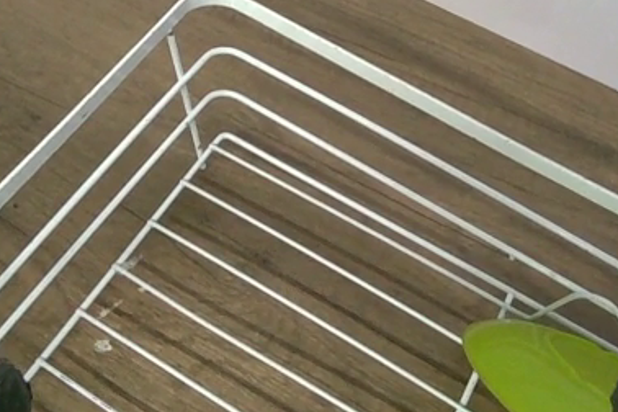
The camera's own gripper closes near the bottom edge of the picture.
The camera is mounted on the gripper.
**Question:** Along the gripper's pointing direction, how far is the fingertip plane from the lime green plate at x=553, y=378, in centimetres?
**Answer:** 12.3cm

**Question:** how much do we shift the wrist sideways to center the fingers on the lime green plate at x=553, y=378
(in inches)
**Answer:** 3.6in to the right

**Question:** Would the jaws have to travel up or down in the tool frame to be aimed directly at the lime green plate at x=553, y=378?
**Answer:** down

